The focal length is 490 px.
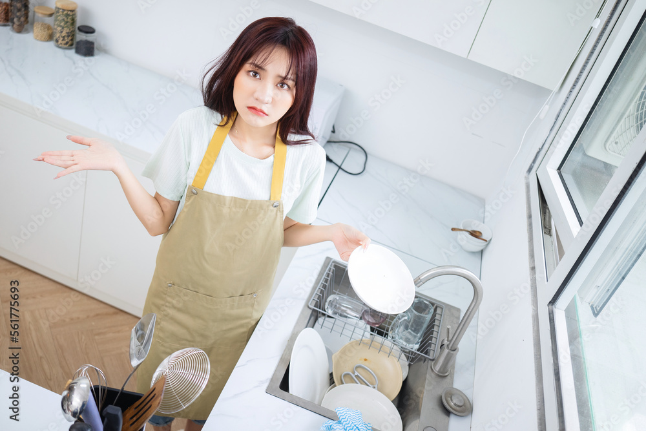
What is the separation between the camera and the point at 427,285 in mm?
1633

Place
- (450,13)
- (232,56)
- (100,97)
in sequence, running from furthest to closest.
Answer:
1. (100,97)
2. (450,13)
3. (232,56)

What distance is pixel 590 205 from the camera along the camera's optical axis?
111cm

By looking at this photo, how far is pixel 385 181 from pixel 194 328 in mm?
1072

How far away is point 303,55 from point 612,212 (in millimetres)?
679

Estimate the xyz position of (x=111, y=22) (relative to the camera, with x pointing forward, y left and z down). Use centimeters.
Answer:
(215, 92, -84)

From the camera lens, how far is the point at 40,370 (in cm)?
186

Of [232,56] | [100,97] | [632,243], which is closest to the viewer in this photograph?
[632,243]

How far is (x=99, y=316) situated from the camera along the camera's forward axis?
2139 mm

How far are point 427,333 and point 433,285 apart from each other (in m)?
0.24

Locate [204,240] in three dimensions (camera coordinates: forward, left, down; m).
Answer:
(1.20, 0.29, 0.06)

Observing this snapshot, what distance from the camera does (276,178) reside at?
47.0 inches

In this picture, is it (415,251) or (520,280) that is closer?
(520,280)

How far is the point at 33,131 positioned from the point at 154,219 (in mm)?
1001

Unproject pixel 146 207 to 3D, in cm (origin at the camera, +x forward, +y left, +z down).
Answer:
(114, 41, -2)

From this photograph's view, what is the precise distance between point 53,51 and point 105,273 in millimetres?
981

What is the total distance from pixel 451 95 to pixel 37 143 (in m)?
1.62

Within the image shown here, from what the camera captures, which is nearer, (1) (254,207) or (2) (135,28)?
(1) (254,207)

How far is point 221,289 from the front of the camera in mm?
1271

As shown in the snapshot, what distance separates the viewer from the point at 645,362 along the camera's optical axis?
0.71 meters

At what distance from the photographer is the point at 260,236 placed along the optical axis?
123 cm

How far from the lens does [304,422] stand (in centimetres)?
108
